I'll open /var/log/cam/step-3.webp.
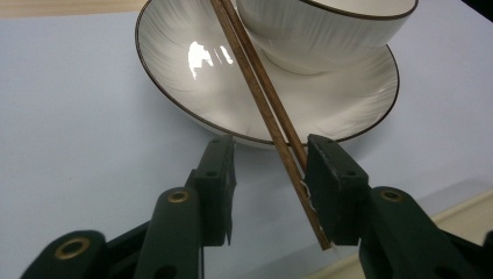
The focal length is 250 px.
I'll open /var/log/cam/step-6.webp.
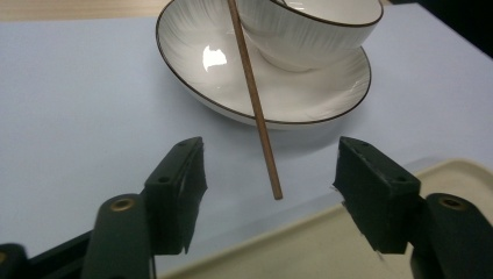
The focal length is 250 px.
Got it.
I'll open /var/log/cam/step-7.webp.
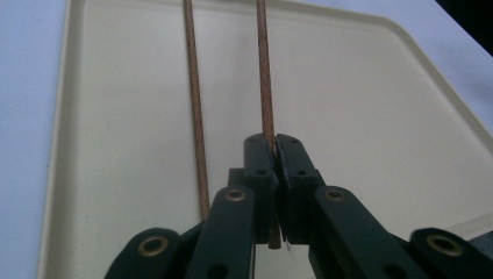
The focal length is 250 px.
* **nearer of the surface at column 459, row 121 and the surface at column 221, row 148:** The surface at column 221, row 148.
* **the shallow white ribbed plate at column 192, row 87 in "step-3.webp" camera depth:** 16.7 cm.
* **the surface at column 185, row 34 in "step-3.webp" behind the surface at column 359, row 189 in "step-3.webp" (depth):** 12.2 cm.
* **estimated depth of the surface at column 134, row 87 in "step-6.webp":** 19.2 cm.
